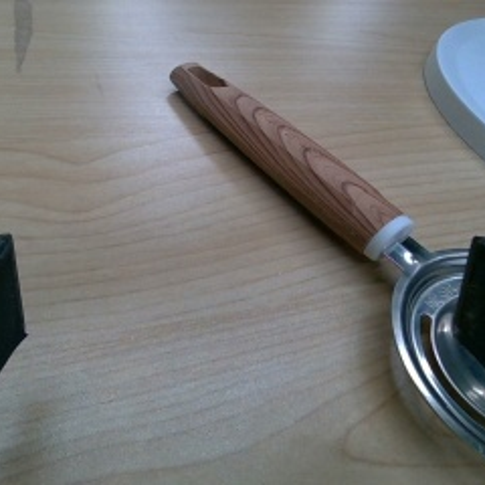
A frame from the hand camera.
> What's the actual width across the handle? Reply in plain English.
The breadth of the handle is about 0.7 inches.
